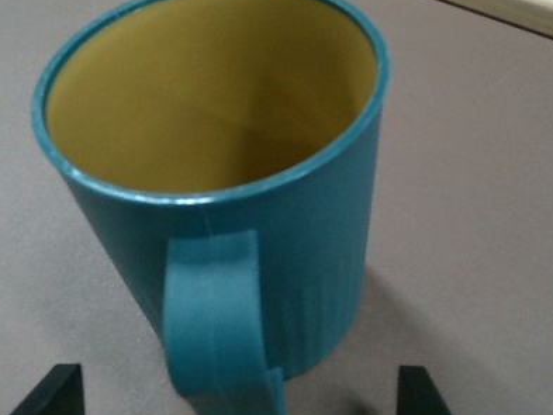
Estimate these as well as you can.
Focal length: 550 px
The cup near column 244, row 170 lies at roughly 19 cm from the camera.
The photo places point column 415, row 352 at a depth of 18 cm.
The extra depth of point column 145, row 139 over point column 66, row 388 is 2 cm.
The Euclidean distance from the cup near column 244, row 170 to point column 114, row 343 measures 7 cm.
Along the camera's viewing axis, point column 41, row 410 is 13 cm out.
